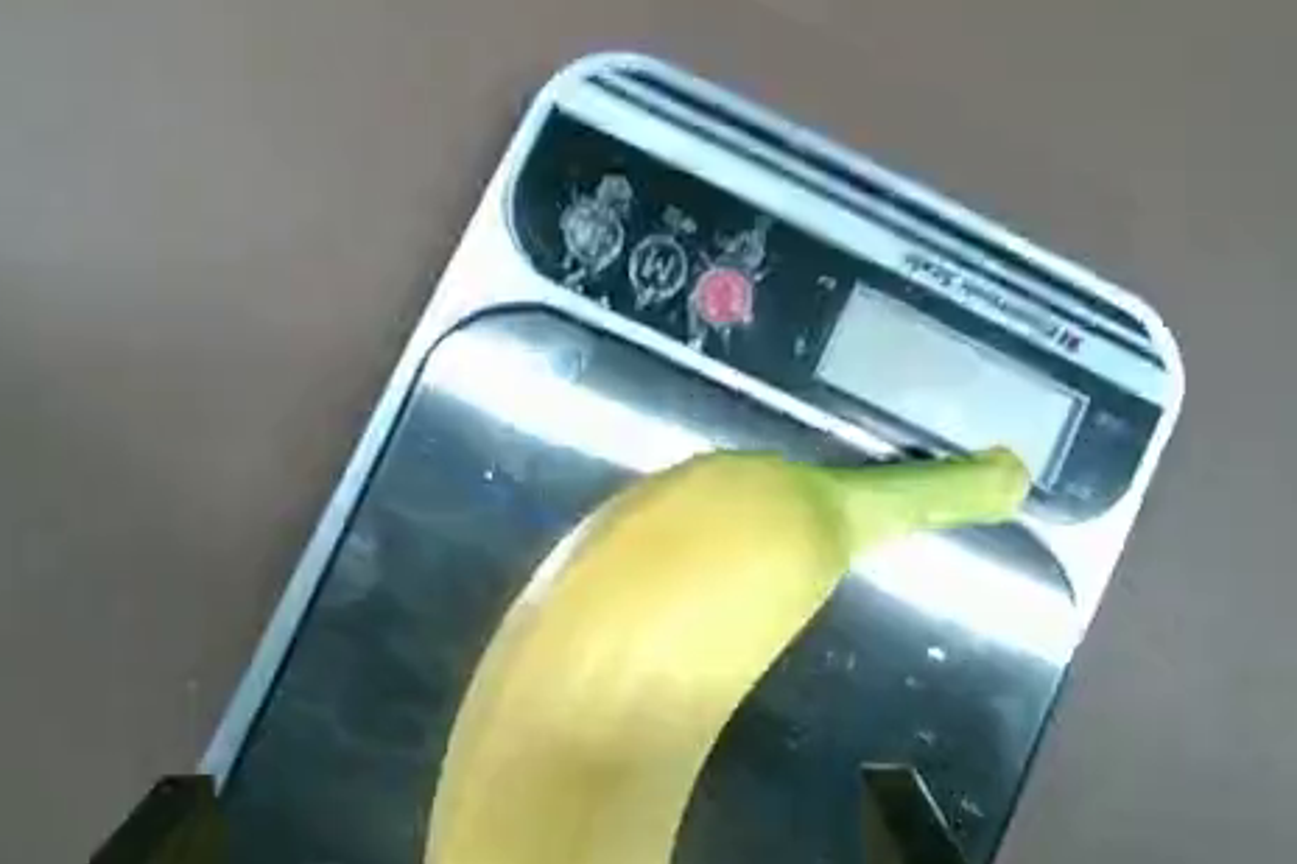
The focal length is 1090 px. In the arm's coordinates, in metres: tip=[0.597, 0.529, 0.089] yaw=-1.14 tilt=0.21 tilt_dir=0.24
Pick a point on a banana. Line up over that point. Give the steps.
Banana: at (613, 675)
Where the gripper would land: (549, 759)
Gap right in the image ~ 0.009 m
Gap up in the image ~ 0.013 m
Image right, in the arm's axes = (cos(yaw), sin(yaw)) = (cos(-1.14), sin(-1.14)) = (0.418, -0.909)
Image up, in the arm's axes = (-sin(yaw), cos(yaw)) = (0.909, 0.418)
Move = gap right * image right + gap up * image up = 0.009 * (0.418, -0.909) + 0.013 * (0.909, 0.418) = (0.016, -0.003) m
Goal = tip + move = (0.597, 0.529) + (0.016, -0.003) = (0.613, 0.526) m
Distance to move = sqrt(0.016**2 + (-0.003)**2) = 0.016 m
Already lined up (within 0.02 m)? 0.016 < 0.02, so yes
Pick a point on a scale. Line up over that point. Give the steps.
Scale: at (680, 275)
Where the gripper would land: (549, 759)
Gap right in the image ~ 0.025 m
Gap up in the image ~ 0.084 m
Image right, in the arm's axes = (cos(yaw), sin(yaw)) = (cos(-1.14), sin(-1.14)) = (0.418, -0.909)
Image up, in the arm's axes = (-sin(yaw), cos(yaw)) = (0.909, 0.418)
Move = gap right * image right + gap up * image up = 0.025 * (0.418, -0.909) + 0.084 * (0.909, 0.418) = (0.087, 0.012) m
Goal = tip + move = (0.597, 0.529) + (0.087, 0.012) = (0.684, 0.541) m
Distance to move = sqrt(0.087**2 + 0.012**2) = 0.088 m
Already lined up (within 0.02 m)? 0.088 >= 0.02, so no
